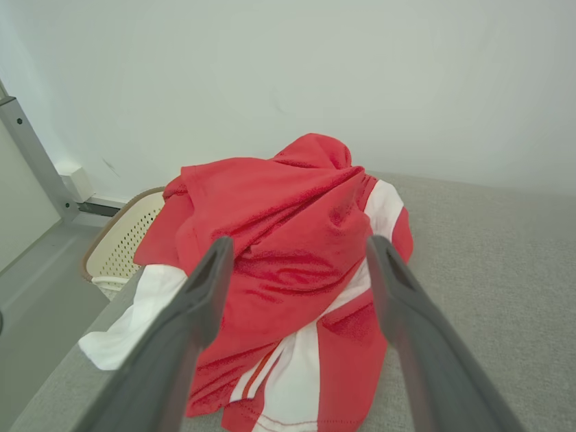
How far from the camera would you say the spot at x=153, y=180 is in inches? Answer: 32.0
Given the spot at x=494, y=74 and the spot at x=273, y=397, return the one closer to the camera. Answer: spot at x=273, y=397
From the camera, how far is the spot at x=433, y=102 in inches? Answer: 20.8
